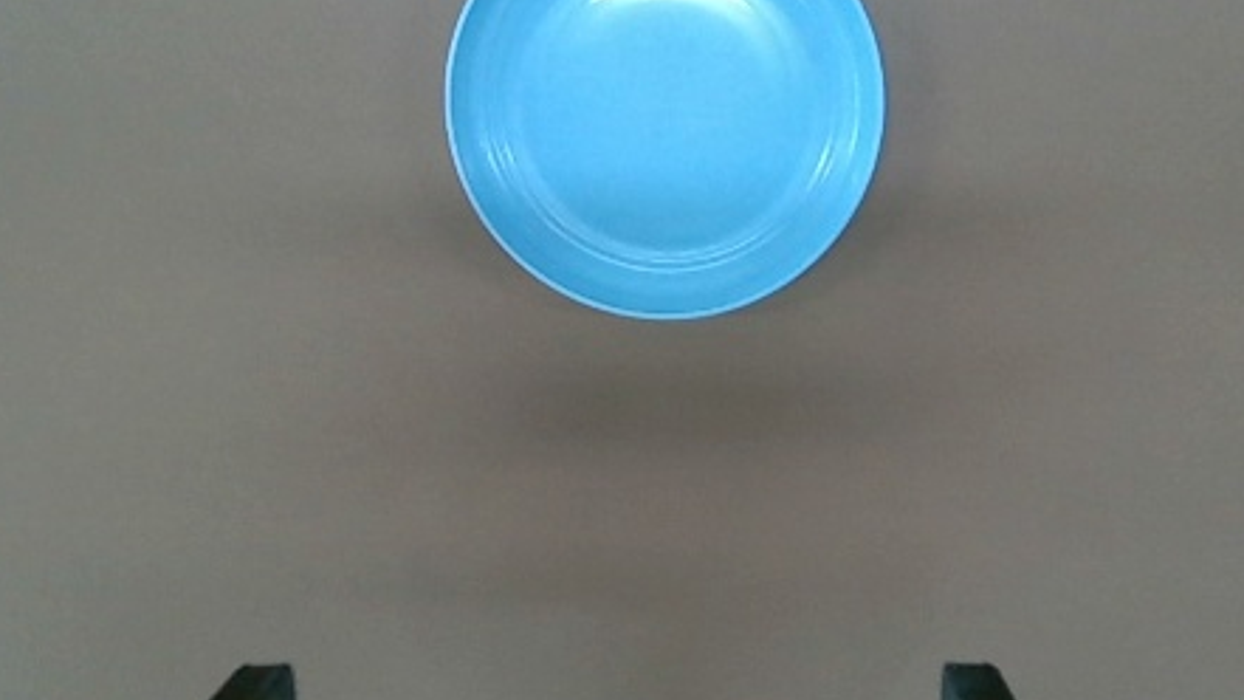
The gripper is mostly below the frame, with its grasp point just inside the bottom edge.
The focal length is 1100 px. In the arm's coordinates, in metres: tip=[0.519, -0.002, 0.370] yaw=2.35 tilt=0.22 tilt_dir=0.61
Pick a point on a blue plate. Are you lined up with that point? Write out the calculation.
Blue plate: pixel (667, 103)
Going straight down, the gripper lands at: (696, 174)
Error right in the picture ~ -0.014 m
Error up in the picture ~ 0.033 m
Picture right, in the arm's axes = (cos(yaw), sin(yaw)) = (cos(2.35), sin(2.35)) = (-0.703, 0.711)
Picture up, in the arm's axes = (-sin(yaw), cos(yaw)) = (-0.711, -0.703)
Move = error right * picture right + error up * picture up = -0.014 * (-0.703, 0.711) + 0.033 * (-0.711, -0.703) = (-0.014, -0.033) m
New position = tip + move = (0.519, -0.002) + (-0.014, -0.033) = (0.505, -0.035) m
Distance to move = sqrt((-0.014)**2 + (-0.033)**2) = 0.036 m
Lined up (within 0.02 m)? 0.036 >= 0.02, so no
